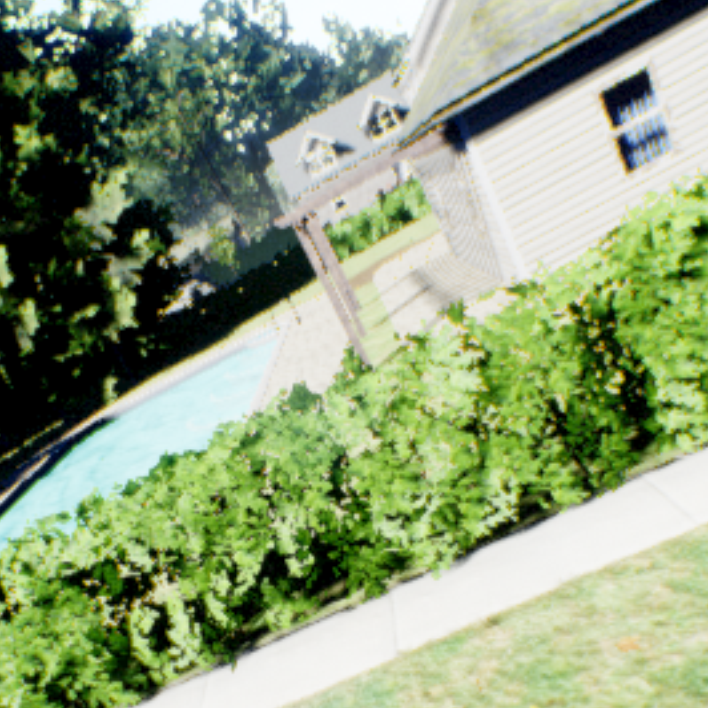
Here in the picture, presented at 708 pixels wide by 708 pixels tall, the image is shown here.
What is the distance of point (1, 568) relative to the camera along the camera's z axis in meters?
7.54

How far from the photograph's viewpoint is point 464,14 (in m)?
19.0

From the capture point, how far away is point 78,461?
33.2m

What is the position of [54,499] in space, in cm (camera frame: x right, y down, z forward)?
(-1075, 528, 2960)

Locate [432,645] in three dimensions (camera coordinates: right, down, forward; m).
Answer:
(0.56, 2.09, 5.81)

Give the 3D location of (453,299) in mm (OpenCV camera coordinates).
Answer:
(2153, -982, 19678)

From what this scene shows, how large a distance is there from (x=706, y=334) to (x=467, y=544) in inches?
94.9

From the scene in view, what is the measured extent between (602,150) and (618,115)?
73cm

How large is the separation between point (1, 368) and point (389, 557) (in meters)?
33.7

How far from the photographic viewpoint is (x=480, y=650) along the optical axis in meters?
5.47

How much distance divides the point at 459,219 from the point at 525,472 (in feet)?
49.5

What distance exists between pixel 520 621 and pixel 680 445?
2.25m

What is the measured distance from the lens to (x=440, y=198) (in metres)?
23.1

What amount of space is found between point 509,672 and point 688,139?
12.7m

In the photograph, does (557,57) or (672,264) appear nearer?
(672,264)

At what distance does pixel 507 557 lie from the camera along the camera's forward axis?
260 inches

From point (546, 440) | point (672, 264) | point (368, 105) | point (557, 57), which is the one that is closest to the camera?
point (672, 264)

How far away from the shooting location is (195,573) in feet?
23.1

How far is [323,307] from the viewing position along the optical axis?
3188cm

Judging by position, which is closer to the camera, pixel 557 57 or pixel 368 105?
pixel 557 57

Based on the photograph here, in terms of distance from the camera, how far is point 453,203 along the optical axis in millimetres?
20954

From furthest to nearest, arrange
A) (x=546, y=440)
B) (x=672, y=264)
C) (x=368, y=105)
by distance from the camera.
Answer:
1. (x=368, y=105)
2. (x=546, y=440)
3. (x=672, y=264)
